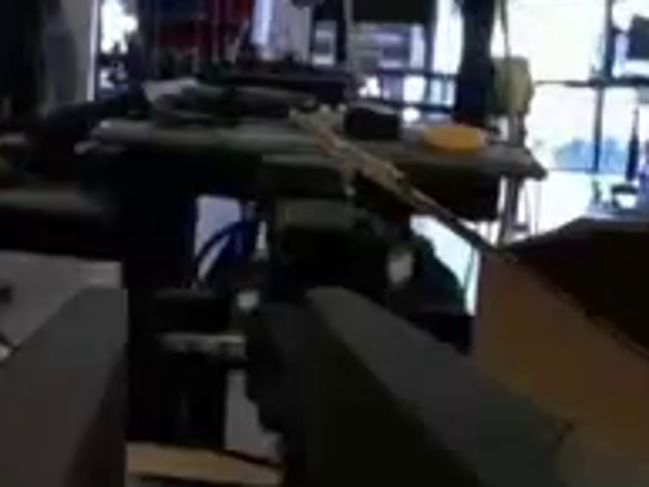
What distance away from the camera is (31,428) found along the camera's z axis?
0.234 feet

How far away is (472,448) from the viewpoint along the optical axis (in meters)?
0.075

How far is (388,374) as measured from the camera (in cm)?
8.6

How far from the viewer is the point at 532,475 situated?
72mm

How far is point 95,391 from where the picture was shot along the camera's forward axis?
3.11 inches

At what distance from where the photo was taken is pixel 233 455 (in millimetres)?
852

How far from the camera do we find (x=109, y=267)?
3.321 ft
